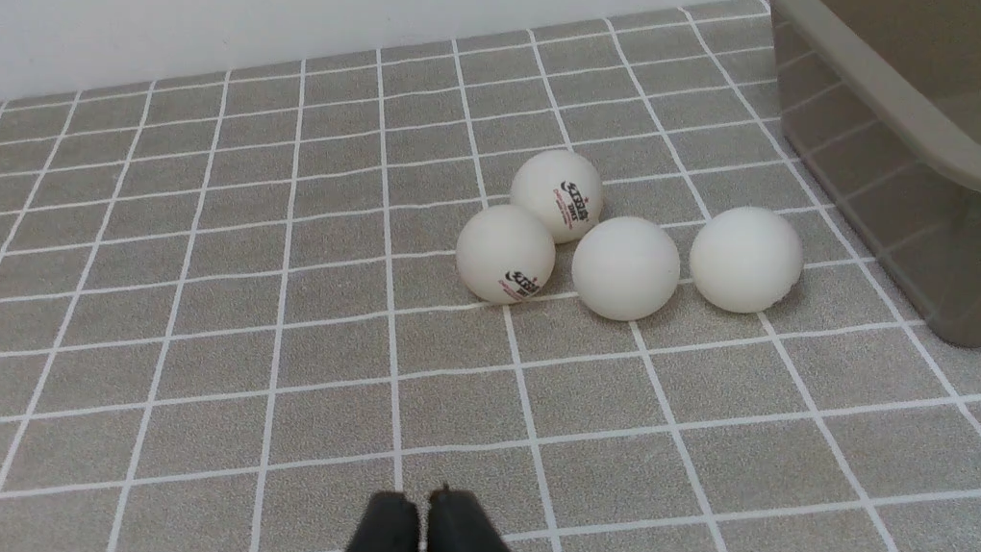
How wide is the white table tennis ball at x=627, y=259 where the fingers would close on it? In mm, please. Return JSON.

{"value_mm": 39}

Guess how far the white table tennis ball at x=627, y=259 is from the lens. In mm, please. Return JSON.

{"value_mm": 318}

